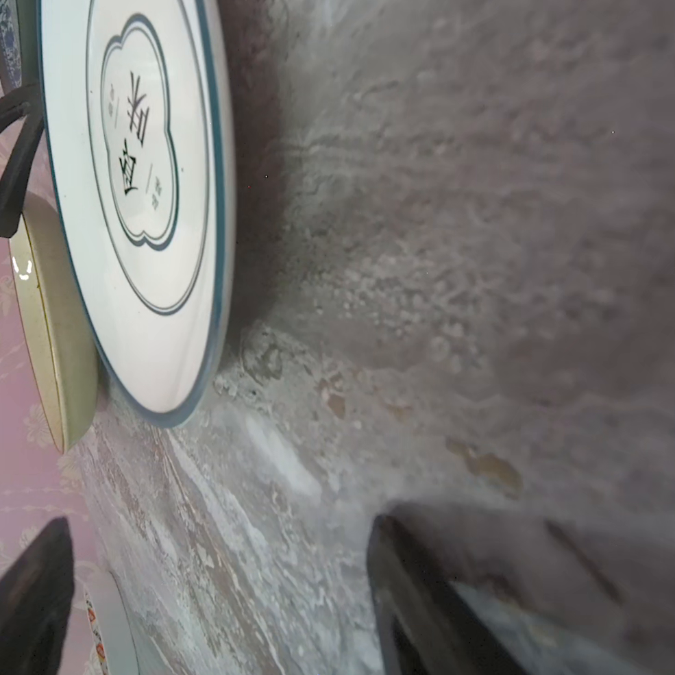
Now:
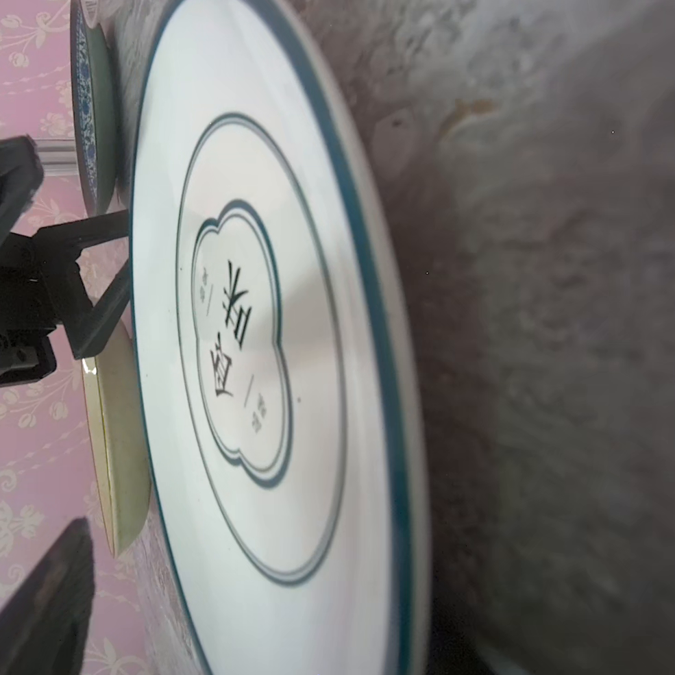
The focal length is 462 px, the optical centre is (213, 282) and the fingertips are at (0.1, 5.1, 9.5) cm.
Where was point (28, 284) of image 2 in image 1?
out of view
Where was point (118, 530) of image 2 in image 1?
[67, 429]
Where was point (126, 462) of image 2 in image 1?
[70, 348]
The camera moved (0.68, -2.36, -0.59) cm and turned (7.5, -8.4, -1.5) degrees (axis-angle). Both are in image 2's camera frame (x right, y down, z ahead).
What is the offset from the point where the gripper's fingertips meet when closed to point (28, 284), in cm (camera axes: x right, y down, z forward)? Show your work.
In image 1: out of view, so can't triangulate
Estimated depth ≈ 23.3 cm
Right of the camera = (x - centre x) · depth / focal length = (28 - 213) · 23.3 / 462 = -9.3 cm
Down from the camera = (y - centre y) · depth / focal length = (284 - 282) · 23.3 / 462 = 0.1 cm
From the fingertips = (right, down, depth) - fingertips = (-9.3, 0.1, 23.3) - (0.1, 5.1, 9.5) = (-9.4, -5.0, 13.8) cm
If I closed now, would that point be between the fingertips? no
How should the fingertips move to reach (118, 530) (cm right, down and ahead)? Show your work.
In image 1: (67, 429)
Lens distortion: small, but non-square pixels can throw off triangulation
Estimated depth ≈ 28.1 cm
Right of the camera ≈ -5.8 cm
Down from the camera ≈ 14.1 cm
From the fingertips = (right, down, depth) - fingertips = (-5.8, 14.1, 28.1) - (0.1, 5.1, 9.5) = (-5.9, 9.0, 18.6) cm
If I closed now, would that point be between the fingertips? no
